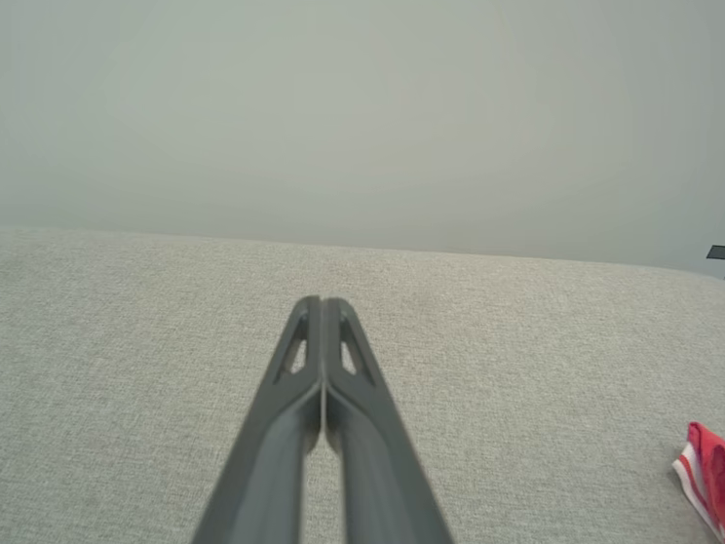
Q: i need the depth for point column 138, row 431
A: 25.5 centimeters
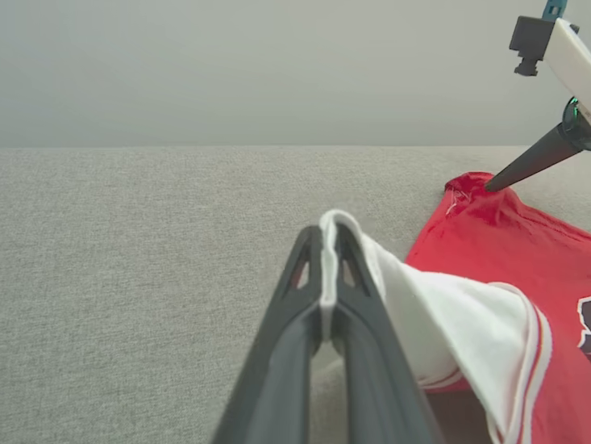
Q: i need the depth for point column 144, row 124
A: 62.6 centimeters
